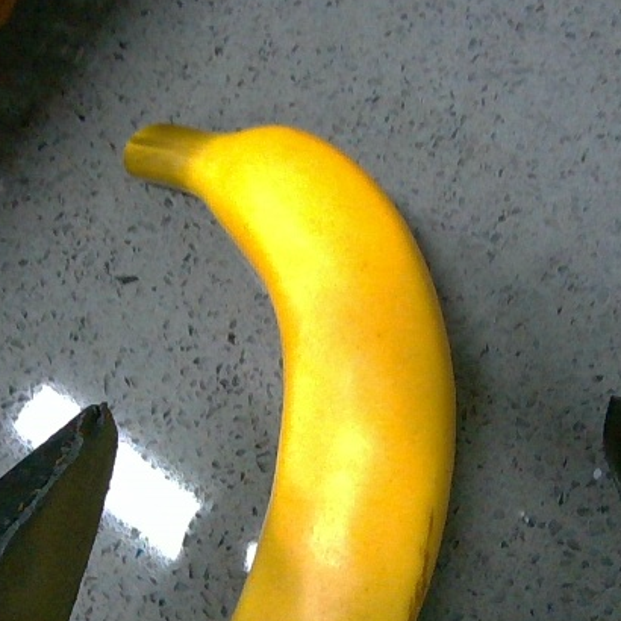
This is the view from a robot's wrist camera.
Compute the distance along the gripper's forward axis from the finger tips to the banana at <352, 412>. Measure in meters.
About 0.012 m, forward only.
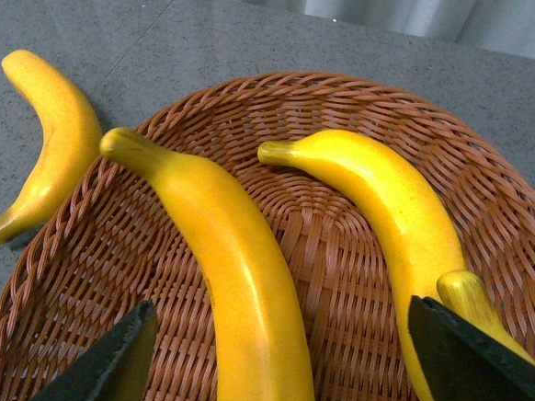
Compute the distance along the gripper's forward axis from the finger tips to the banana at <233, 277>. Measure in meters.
About 0.049 m, forward only.
